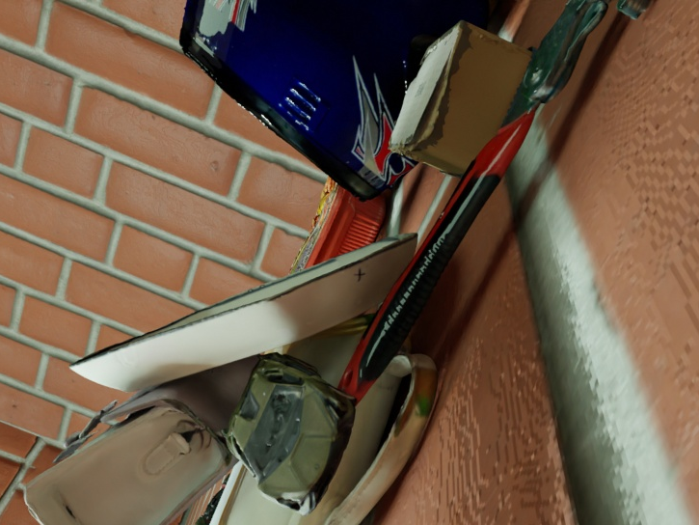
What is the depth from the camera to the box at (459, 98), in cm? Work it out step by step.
Edges: (488, 32), (428, 165)
Physical size parallel to the image plane ~ 10.0 cm
Apparent size = sqrt((488 - 428)**2 + (165 - 32)**2) = 146 px
Focal length ~ 880 px
Depth = focal length * physical size / apparent size = 880 * 10.0 / 146 = 60.3 cm
